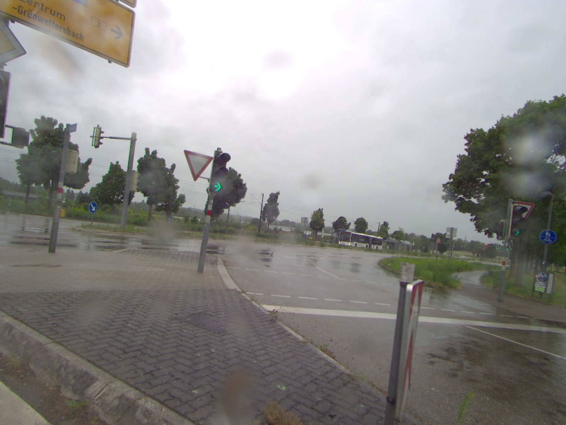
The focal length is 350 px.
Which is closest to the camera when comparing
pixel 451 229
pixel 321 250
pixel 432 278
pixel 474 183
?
pixel 432 278

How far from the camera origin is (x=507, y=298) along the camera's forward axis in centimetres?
1404

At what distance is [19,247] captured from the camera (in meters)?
9.81

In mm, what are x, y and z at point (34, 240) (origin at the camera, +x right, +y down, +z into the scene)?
(-8553, 930, 11788)

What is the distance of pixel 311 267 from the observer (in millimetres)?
15493

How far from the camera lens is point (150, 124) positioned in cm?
894

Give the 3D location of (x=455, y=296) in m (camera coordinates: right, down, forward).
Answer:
(6.36, 3.00, 12.96)

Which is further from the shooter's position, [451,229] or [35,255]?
[451,229]

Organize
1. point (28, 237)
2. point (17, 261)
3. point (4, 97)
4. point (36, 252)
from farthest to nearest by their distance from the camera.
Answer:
point (28, 237) > point (36, 252) > point (17, 261) > point (4, 97)

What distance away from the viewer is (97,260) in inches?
360

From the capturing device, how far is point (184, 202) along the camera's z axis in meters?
61.6

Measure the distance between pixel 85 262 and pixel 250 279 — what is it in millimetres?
4291

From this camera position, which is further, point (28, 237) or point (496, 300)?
point (496, 300)

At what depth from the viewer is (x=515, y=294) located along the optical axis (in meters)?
16.6

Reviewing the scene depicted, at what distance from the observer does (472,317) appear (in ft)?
29.5

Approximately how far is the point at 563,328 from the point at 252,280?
8757mm

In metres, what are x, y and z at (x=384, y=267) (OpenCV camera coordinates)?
(6.40, 3.37, 22.10)

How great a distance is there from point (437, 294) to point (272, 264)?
726cm

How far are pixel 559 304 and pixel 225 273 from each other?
547 inches

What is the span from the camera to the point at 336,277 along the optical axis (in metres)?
13.4

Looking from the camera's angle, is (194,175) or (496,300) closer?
(194,175)

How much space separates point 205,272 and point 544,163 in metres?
15.0

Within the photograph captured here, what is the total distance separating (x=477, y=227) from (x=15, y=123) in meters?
27.8
